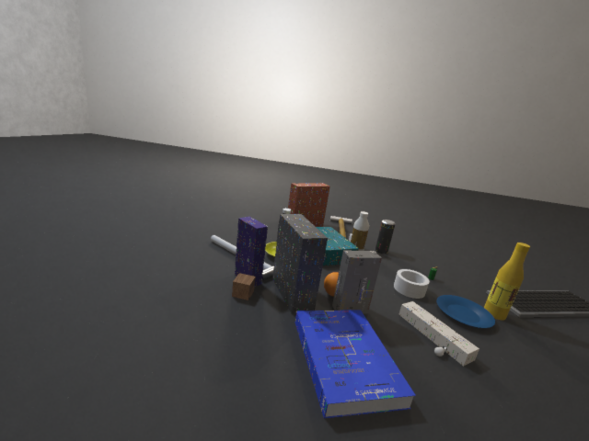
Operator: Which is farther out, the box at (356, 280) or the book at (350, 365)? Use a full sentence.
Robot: Of the two, the box at (356, 280) and the book at (350, 365), the farther is the box.
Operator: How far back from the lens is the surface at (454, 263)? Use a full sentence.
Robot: The distance from the camera to the surface at (454, 263) is 1.222 m.
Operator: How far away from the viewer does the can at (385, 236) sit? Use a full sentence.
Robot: The distance between the lens and the can at (385, 236) is 1.191 m.
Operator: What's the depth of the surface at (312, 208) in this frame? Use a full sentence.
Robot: From where the picture was taken, the surface at (312, 208) is about 1.353 m away.
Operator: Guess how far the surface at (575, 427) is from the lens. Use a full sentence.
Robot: In this image, the depth of the surface at (575, 427) is roughly 0.557 m.
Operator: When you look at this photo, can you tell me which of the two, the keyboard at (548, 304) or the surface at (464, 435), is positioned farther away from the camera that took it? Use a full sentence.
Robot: Seen from the camera, of the keyboard at (548, 304) and the surface at (464, 435) the further one is the keyboard at (548, 304).
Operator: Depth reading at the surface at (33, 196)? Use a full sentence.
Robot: The depth of the surface at (33, 196) is 1.317 m.
